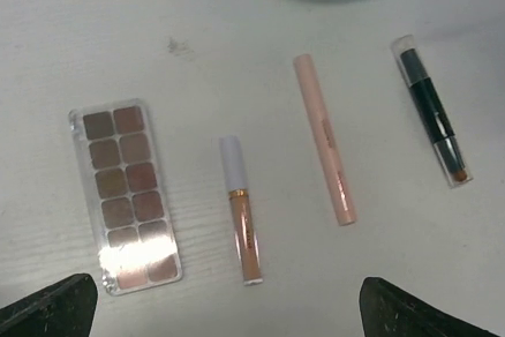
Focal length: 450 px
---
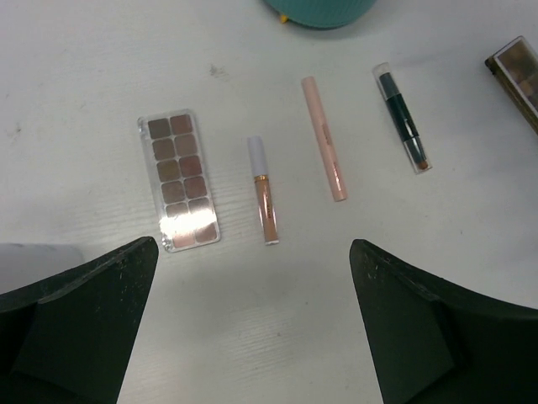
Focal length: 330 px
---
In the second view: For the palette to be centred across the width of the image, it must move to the right.
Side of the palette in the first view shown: left.
